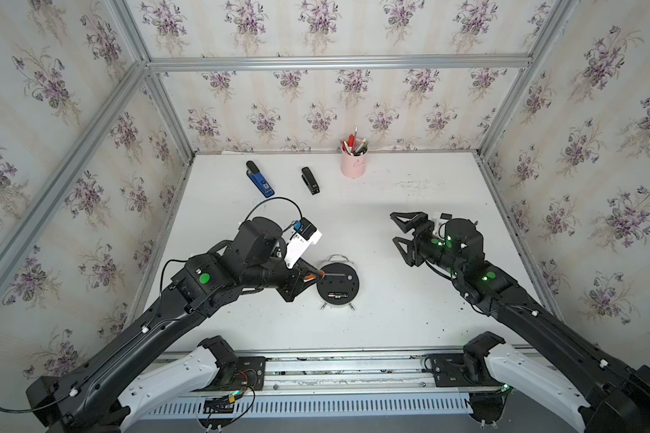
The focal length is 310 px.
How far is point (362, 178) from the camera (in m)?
1.156
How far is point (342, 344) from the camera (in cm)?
79.7
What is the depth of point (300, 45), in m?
0.958
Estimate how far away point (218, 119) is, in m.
1.145
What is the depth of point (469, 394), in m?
0.724
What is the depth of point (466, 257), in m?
0.594
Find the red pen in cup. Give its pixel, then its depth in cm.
(351, 138), 109.1 cm
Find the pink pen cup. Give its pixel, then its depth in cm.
(353, 160), 108.5 cm
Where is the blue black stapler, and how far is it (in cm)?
(262, 184), 108.2 cm
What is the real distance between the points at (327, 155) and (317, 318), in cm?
61.8
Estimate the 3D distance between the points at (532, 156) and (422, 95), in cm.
41.1
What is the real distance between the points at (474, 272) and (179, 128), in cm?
106.0
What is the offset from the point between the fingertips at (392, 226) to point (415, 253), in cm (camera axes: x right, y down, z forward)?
3.5, 5.0, -8.1
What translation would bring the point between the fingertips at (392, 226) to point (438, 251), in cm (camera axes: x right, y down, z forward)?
7.1, 3.6, -12.3
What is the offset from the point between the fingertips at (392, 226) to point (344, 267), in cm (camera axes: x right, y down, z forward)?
-11.7, 13.2, 9.7
